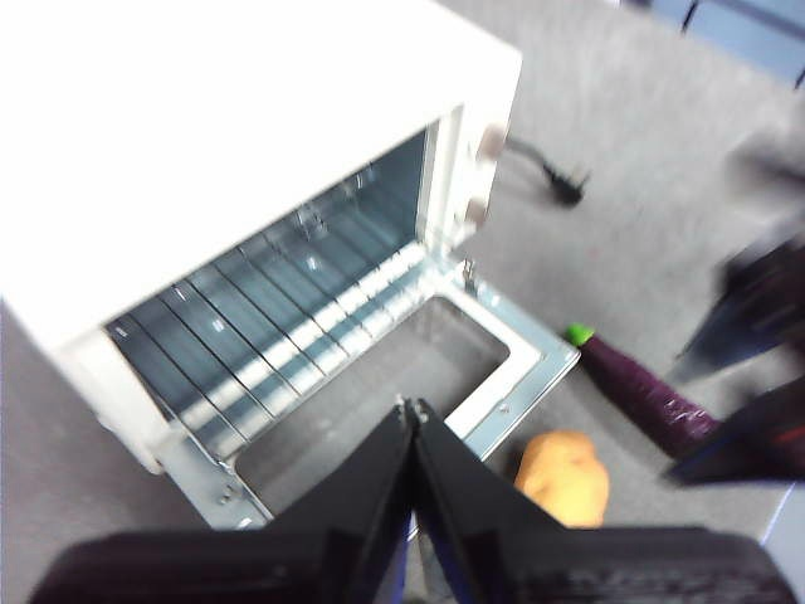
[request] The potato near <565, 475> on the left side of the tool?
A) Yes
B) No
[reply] B)
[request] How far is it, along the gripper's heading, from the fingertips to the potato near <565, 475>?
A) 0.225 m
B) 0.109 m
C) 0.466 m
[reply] A)
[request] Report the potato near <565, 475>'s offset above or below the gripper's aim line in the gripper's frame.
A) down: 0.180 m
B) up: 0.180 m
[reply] A)
